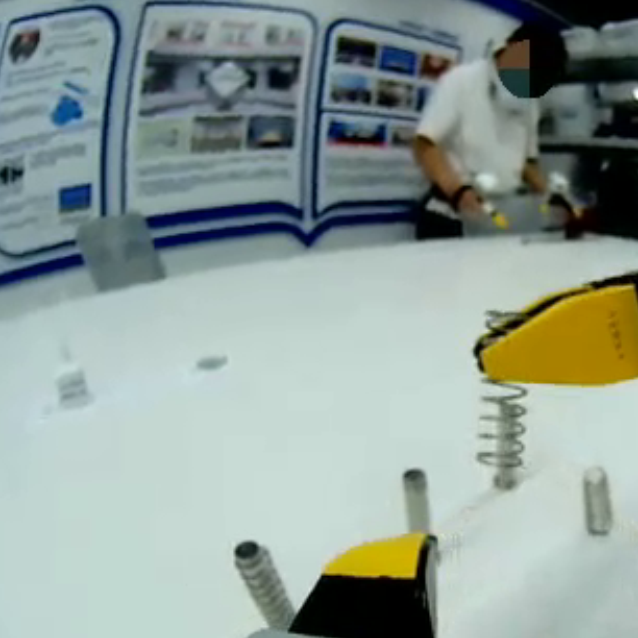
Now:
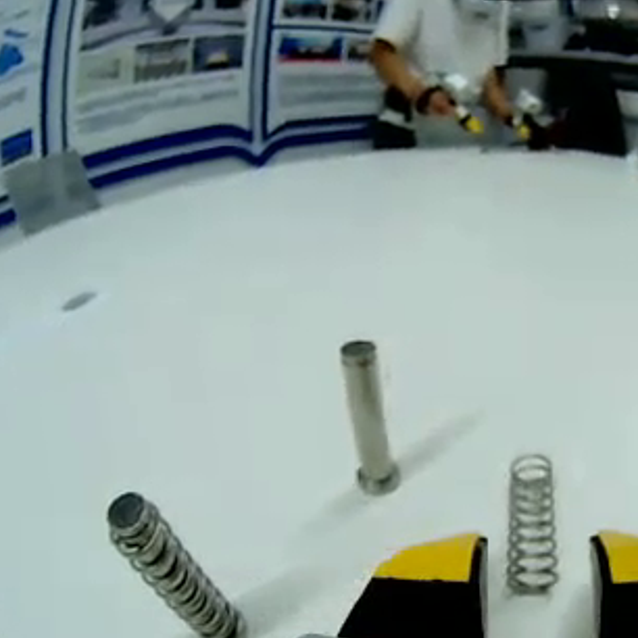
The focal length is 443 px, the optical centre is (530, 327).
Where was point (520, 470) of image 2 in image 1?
[583, 477]
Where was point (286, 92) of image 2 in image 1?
[334, 174]
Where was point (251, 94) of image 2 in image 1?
[301, 174]
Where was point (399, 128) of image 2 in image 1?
[445, 218]
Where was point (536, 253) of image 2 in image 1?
hidden
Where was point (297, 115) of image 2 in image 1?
[344, 197]
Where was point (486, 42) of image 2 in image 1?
[520, 138]
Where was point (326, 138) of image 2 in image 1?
[371, 219]
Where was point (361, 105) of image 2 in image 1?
[404, 189]
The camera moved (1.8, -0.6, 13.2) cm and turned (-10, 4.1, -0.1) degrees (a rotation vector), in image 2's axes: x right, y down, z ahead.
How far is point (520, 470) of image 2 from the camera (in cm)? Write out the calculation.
Match in image 1: (583, 477)
Lens distortion: too large to triangulate
Estimated depth ≈ 16.6 cm
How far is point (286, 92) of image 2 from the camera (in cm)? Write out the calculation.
Match in image 1: (334, 174)
Lens distortion: too large to triangulate
Estimated depth ≈ 171.8 cm
